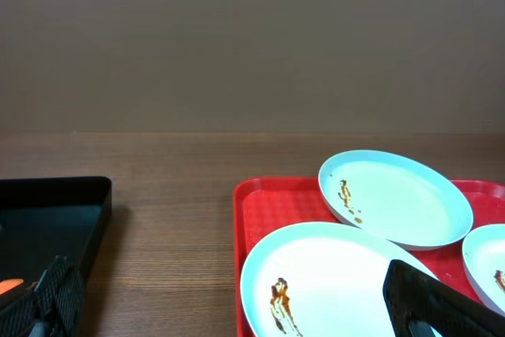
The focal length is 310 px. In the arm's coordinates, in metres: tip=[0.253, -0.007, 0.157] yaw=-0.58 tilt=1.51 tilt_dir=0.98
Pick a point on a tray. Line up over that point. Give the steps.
Tray: at (277, 202)
Where the gripper would land: below the picture
Gap right in the picture ≈ 0.067 m
Gap up in the picture ≈ 0.271 m
Picture right, in the arm's axes = (cos(yaw), sin(yaw)) = (cos(-0.58), sin(-0.58)) = (0.836, -0.548)
Picture up, in the arm's axes = (-sin(yaw), cos(yaw)) = (0.548, 0.836)
Move = gap right × picture right + gap up × picture up = 0.067 × (0.836, -0.548) + 0.271 × (0.548, 0.836) = (0.205, 0.190) m
New position = tip + move = (0.253, -0.007) + (0.205, 0.190) = (0.458, 0.183) m
Distance to move = √(0.205² + 0.190²) = 0.280 m
Lined up already (within 0.02 m)? 0.280 ≥ 0.02, so no
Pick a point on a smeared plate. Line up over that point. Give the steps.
Smeared plate: at (406, 205)
Where the gripper would land: below the picture
Gap right in the picture ≈ 0.238 m
Gap up in the picture ≈ 0.261 m
Picture right, in the arm's axes = (cos(yaw), sin(yaw)) = (cos(-0.58), sin(-0.58)) = (0.836, -0.548)
Picture up, in the arm's axes = (-sin(yaw), cos(yaw)) = (0.548, 0.836)
Move = gap right × picture right + gap up × picture up = 0.238 × (0.836, -0.548) + 0.261 × (0.548, 0.836) = (0.342, 0.088) m
New position = tip + move = (0.253, -0.007) + (0.342, 0.088) = (0.595, 0.081) m
Distance to move = √(0.342² + 0.088²) = 0.353 m
Lined up already (within 0.02 m)? 0.353 ≥ 0.02, so no
